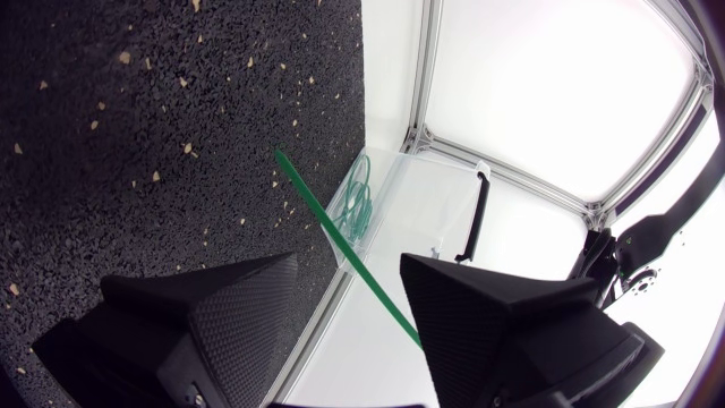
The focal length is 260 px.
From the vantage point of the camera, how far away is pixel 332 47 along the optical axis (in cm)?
19.2

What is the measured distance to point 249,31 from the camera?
11.1cm

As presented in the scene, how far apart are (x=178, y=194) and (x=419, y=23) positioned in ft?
1.852

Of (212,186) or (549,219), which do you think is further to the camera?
(549,219)

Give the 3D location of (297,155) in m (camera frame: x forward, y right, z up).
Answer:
(0.212, -0.046, 0.030)

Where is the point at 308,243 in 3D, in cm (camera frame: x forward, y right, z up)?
(30.7, -5.3, -6.3)

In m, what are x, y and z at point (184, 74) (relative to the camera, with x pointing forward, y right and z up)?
(0.088, -0.075, 0.052)

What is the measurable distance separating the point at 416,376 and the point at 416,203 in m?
0.458

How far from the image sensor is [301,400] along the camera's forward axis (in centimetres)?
45.3

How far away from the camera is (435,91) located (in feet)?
2.173

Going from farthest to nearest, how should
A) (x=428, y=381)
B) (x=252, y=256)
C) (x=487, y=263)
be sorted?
(x=487, y=263) > (x=428, y=381) > (x=252, y=256)

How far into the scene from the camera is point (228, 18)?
0.309ft

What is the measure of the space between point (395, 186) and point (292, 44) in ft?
0.719

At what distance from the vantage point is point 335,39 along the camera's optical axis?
0.190 meters

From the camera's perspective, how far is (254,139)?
0.507 ft

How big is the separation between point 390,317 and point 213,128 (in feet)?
1.892

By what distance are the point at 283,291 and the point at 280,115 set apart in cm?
11.9

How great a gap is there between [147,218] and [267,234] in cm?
12.0

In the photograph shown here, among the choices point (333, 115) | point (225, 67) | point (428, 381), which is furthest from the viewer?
point (428, 381)

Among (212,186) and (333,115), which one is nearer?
(212,186)

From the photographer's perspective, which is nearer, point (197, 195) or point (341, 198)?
point (197, 195)

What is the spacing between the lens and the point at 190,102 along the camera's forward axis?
3.89 inches

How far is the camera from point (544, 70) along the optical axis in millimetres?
440
